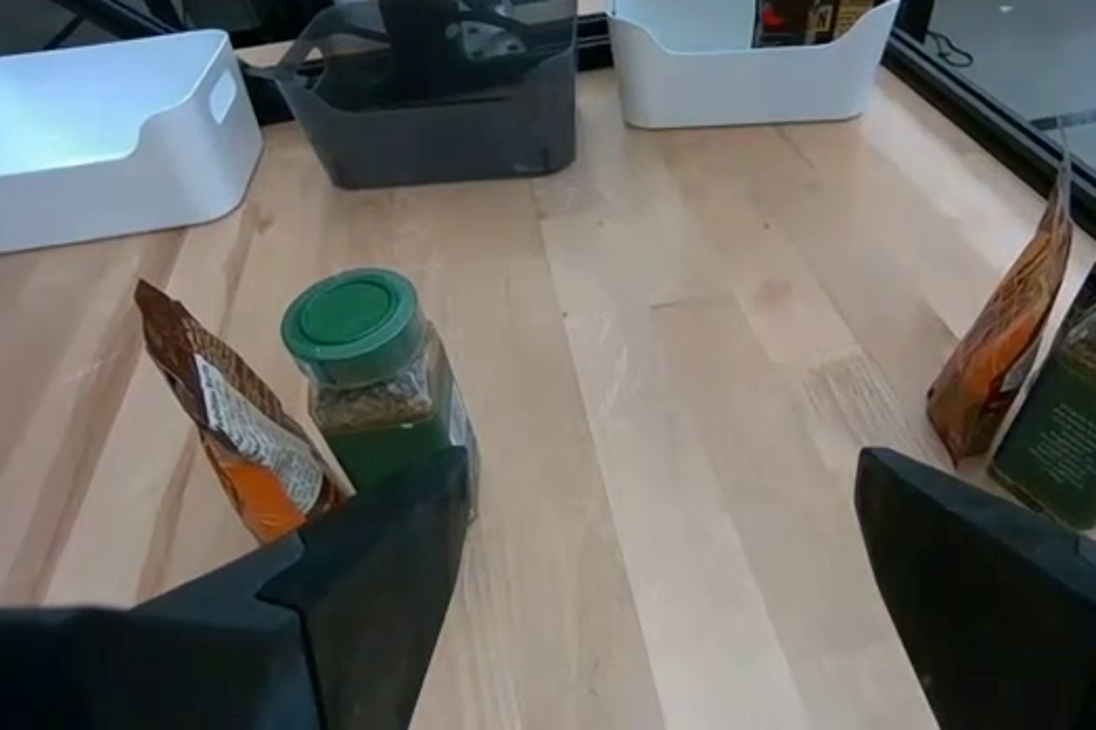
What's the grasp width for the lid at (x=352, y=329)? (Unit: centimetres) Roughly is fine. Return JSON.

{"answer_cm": 4}

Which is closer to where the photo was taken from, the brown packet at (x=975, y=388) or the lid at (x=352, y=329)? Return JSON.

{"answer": "lid"}

